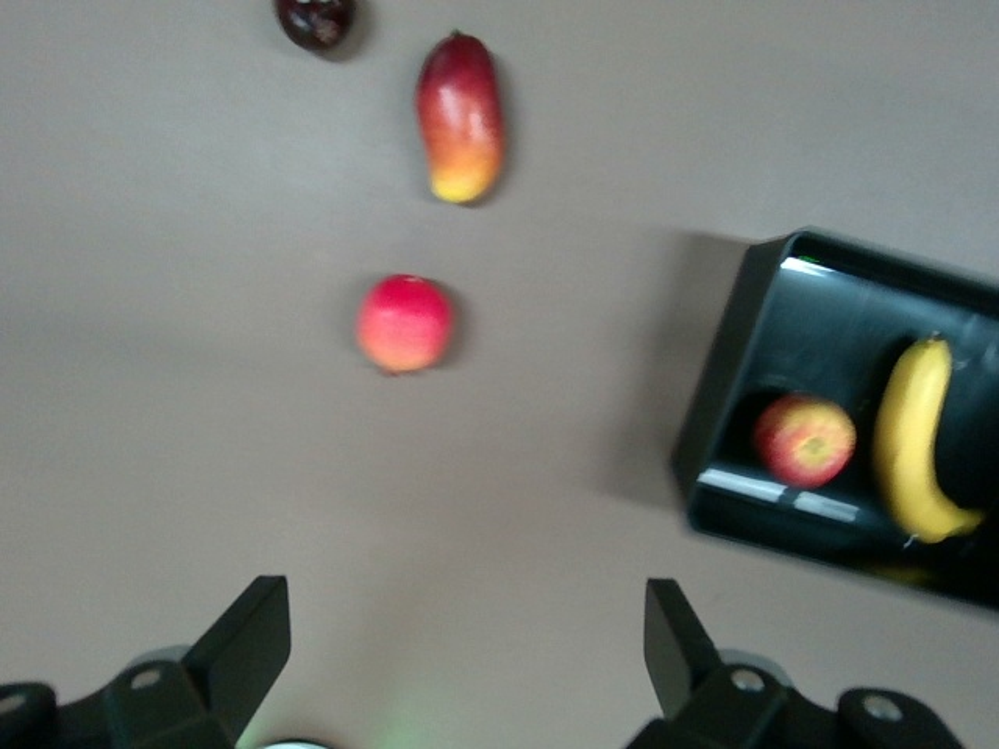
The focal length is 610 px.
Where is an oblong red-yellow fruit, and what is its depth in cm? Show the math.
Position in the image: (459, 113)
Endpoints: (418, 123), (500, 111)
Size in pixels = √((500 − 418)² + (123 − 111)²) = 83 px
True size ≈ 6.3 cm
Depth = focal length × true size / size in pixels = 610 × 6.3 / 83 = 46.3 cm
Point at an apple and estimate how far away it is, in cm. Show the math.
Position in the image: (803, 433)
Endpoints: (770, 404), (838, 471)
Size in pixels = √((838 − 770)² + (471 − 404)²) = 95 px
True size ≈ 7.4 cm
Depth = focal length × true size / size in pixels = 610 × 7.4 / 95 = 47.5 cm
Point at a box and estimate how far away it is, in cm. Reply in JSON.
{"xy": [823, 312], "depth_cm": 52.7}
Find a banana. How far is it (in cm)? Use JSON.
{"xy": [907, 422], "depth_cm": 50.2}
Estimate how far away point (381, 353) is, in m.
0.488
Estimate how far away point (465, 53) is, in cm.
44.2
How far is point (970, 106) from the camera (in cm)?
48.3
